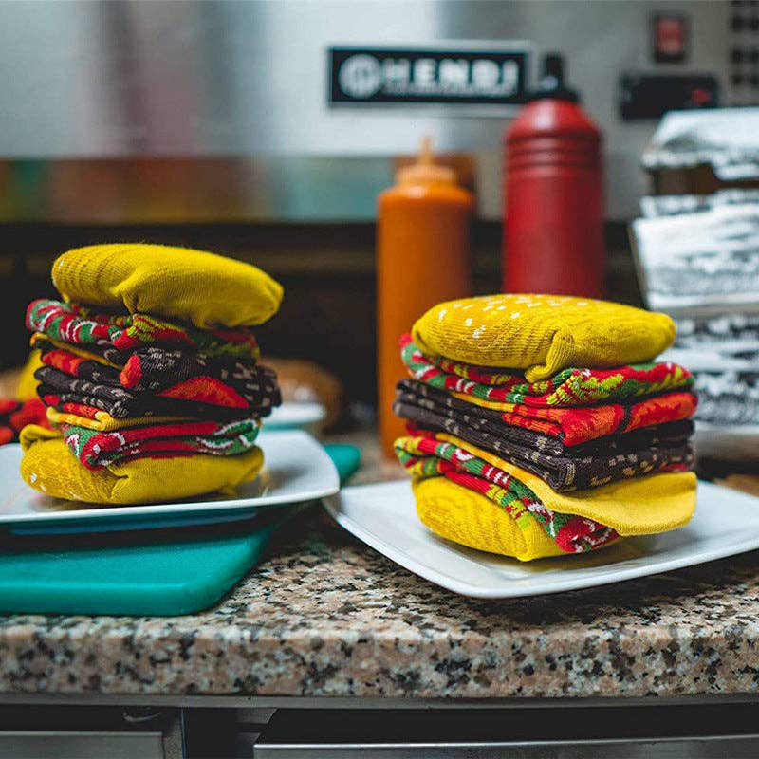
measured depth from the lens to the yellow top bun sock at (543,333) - 40.5 cm.
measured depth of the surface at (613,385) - 41.6 cm.
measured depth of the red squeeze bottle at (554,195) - 64.0 cm.
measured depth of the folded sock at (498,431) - 42.9 cm.
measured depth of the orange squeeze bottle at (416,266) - 65.0 cm.
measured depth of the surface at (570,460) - 40.0 cm.
